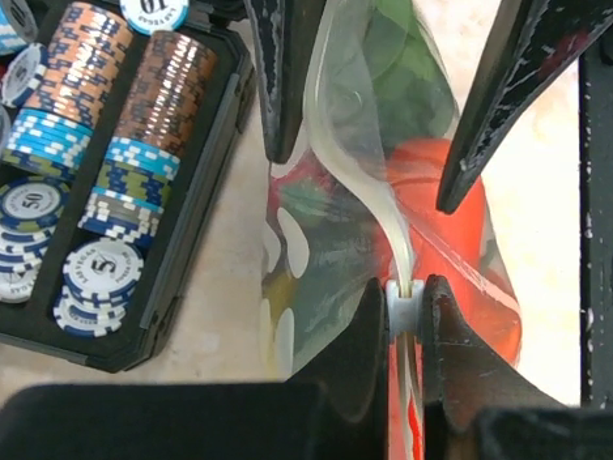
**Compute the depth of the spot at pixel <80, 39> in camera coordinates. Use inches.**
approx. 13.5 inches

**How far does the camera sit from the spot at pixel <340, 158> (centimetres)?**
approx. 14.5 centimetres

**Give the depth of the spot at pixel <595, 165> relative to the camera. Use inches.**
approx. 14.6 inches

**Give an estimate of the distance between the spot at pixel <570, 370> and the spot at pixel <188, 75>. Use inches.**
approx. 11.9 inches

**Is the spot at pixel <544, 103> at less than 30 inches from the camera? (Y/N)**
Y

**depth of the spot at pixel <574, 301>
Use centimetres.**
approx. 36.1 centimetres

